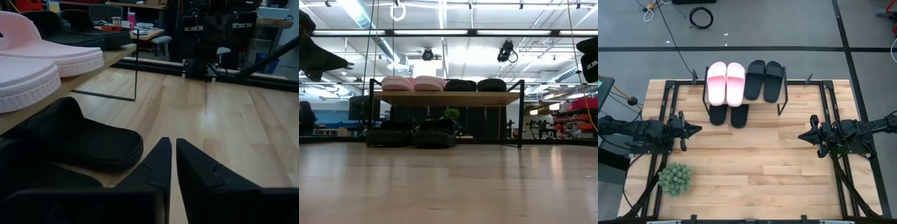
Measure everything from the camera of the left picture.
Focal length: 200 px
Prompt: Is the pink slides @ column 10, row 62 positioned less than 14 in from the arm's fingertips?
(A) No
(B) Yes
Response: B

